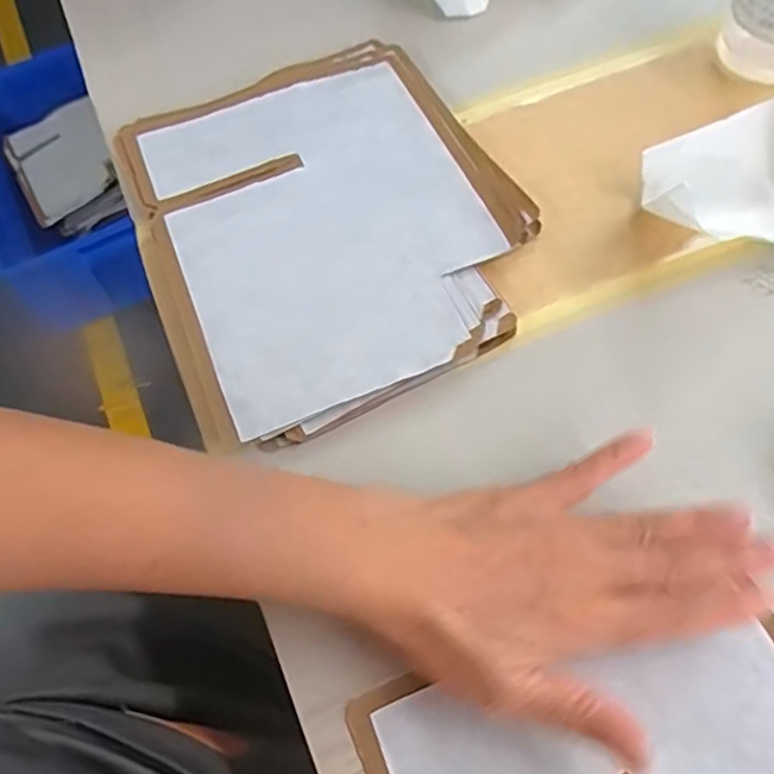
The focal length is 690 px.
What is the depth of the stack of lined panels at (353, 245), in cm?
42.5
